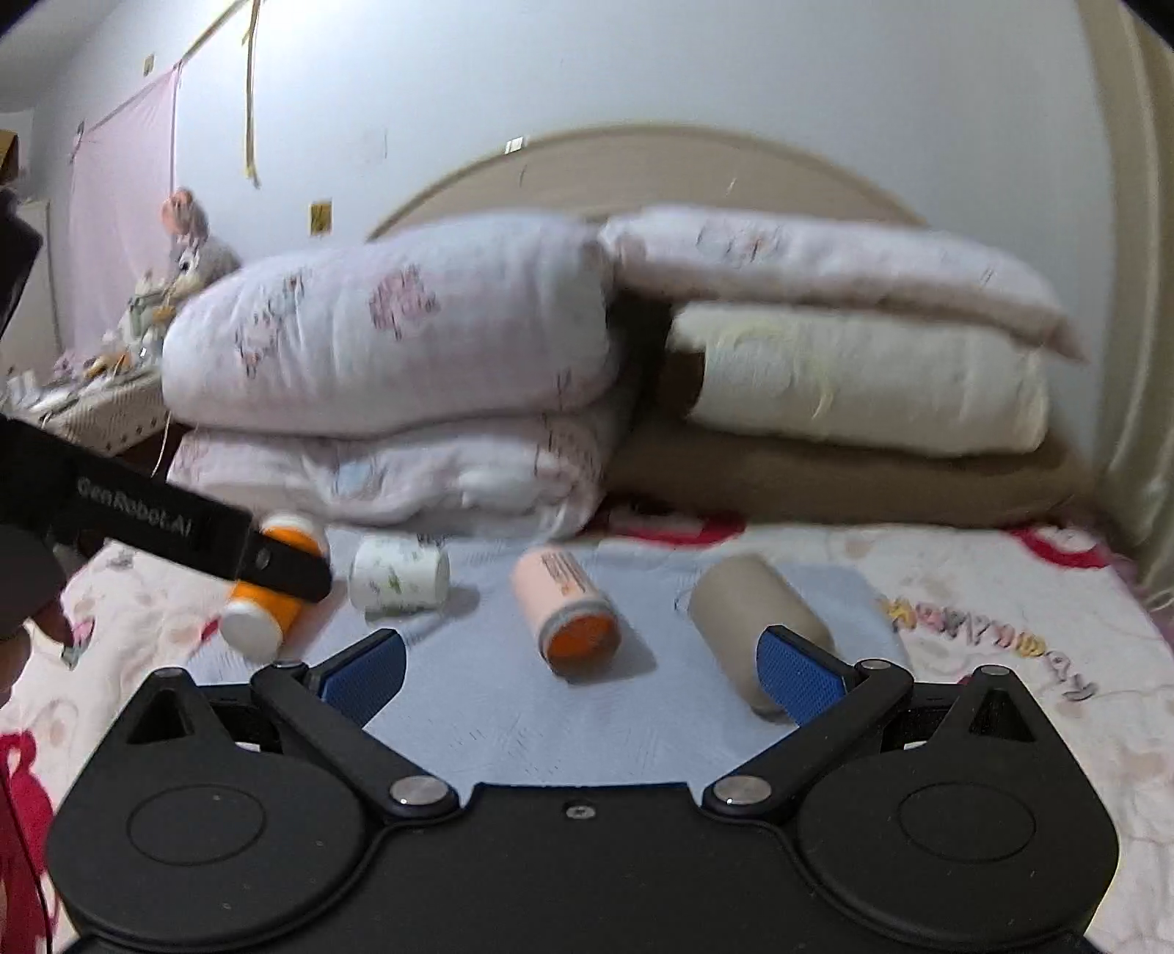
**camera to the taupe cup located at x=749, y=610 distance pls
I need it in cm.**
36.1

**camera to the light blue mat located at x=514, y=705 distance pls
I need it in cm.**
37.6

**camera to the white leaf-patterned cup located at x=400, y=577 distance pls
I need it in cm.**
45.6

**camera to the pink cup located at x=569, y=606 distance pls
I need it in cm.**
38.2

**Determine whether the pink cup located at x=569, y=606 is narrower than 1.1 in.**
no

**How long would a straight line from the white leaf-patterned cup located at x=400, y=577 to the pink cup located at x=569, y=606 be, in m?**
0.166

